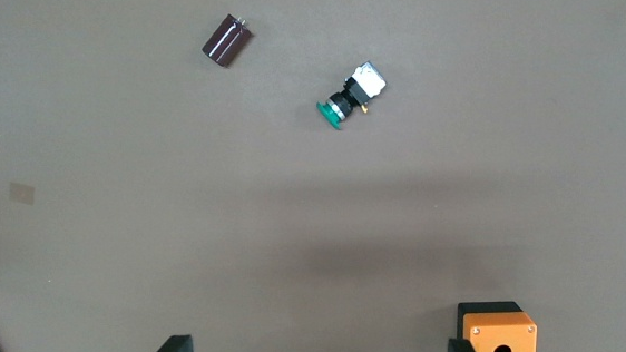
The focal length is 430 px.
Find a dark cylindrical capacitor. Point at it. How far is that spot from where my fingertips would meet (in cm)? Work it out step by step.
Where the fingertips would meet: at (324, 346), depth ≈ 16.4 cm
Dark cylindrical capacitor: at (232, 35), depth ≈ 47.3 cm
Forward = object depth - fingertip depth = 47.3 - 16.4 = 30.9 cm
Right of the fingertips ≈ -12.2 cm
Down from the fingertips ≈ -23.0 cm
Straight-line distance = √(forward² + right² + down²) = √(30.9² + (-12.2)² + (-23.0)²) = 40.4 cm
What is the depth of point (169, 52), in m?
0.499
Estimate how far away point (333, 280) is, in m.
0.550
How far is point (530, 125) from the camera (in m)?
0.513
